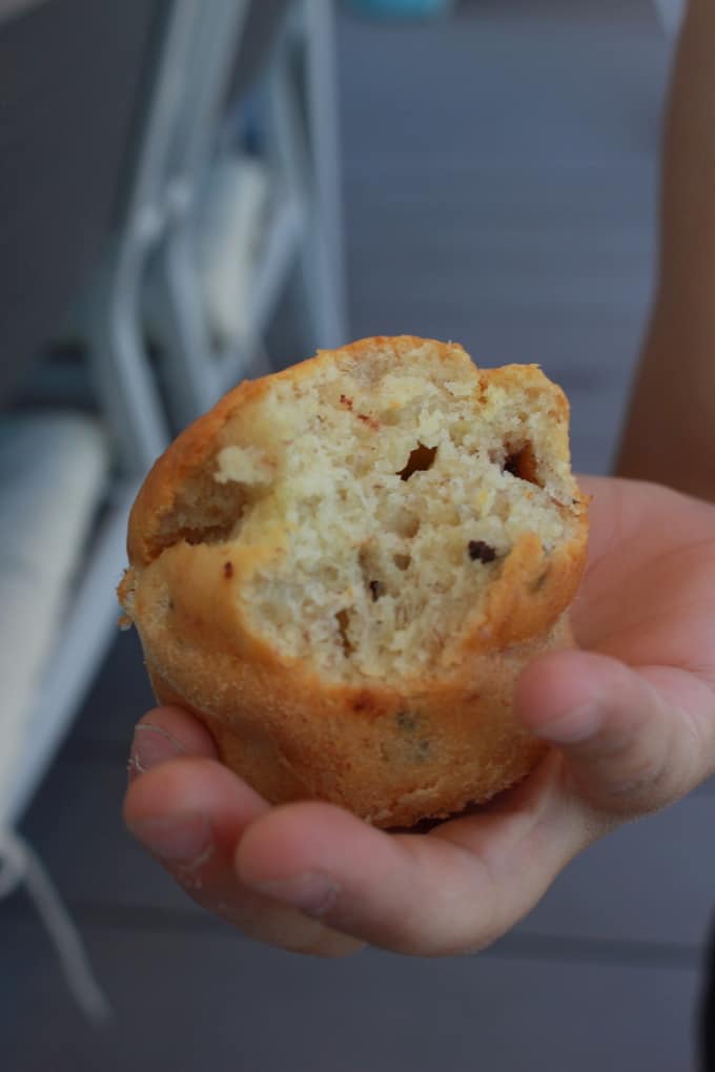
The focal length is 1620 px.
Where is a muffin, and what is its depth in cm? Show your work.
Location: (364, 576)
Edge pixels: (278, 803), (453, 344)
Span in pixels = sqrt((453 - 278)**2 + (803 - 344)**2) = 491 px
True span ~ 6.6 cm
Depth = focal length * true span / span in pixels = 1620 * 6.6 / 491 = 21.8 cm
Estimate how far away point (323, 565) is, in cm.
21.8
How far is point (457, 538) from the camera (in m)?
0.218
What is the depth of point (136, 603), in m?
0.222
